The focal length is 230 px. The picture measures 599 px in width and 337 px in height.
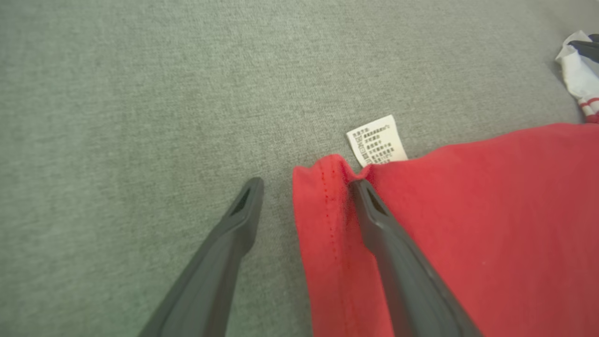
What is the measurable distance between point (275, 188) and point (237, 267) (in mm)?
34

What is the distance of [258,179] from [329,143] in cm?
3.9

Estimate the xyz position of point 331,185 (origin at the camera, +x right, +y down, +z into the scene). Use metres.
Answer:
(0.014, 0.010, 0.098)

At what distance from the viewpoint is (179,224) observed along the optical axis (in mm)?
87

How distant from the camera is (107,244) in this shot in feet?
0.261

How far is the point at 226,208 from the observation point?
92 mm

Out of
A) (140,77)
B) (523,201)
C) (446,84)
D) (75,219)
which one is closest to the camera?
(75,219)

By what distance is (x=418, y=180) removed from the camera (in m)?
0.112

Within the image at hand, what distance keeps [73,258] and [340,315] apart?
97 mm

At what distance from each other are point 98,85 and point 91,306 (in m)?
0.088

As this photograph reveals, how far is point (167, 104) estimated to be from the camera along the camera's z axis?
10.1cm

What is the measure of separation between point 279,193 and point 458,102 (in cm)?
13.2

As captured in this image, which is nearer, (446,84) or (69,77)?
(69,77)

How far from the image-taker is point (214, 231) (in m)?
0.076

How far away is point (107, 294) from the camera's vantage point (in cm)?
7.5

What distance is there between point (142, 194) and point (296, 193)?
0.059 meters

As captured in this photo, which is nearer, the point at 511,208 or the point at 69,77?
the point at 69,77

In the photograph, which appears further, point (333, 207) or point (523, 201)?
point (523, 201)

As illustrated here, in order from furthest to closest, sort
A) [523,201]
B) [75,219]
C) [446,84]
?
1. [446,84]
2. [523,201]
3. [75,219]

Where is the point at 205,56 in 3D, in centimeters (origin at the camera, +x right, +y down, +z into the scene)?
(-4.7, -5.3, 11.5)

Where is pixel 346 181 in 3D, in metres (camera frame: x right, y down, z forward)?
(0.021, 0.009, 0.102)

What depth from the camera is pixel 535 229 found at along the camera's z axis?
12.3cm

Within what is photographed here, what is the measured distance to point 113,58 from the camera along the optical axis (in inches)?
4.11
